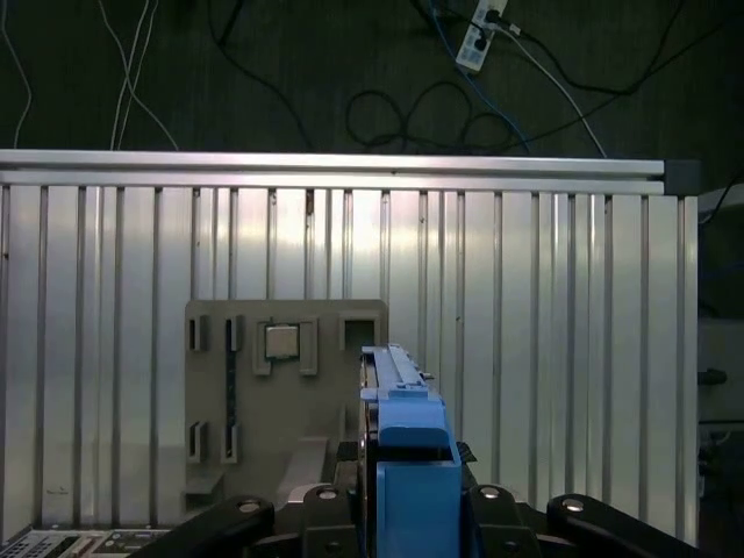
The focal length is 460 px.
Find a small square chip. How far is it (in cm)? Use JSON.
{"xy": [280, 341], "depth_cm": 46.6}
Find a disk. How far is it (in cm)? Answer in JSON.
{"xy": [395, 384], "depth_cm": 15.2}
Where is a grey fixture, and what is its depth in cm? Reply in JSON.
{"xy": [285, 395], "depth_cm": 47.3}
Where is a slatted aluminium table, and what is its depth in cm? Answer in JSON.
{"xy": [558, 348], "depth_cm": 48.7}
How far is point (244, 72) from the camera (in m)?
1.32
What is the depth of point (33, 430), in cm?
47.5
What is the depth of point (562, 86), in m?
1.34
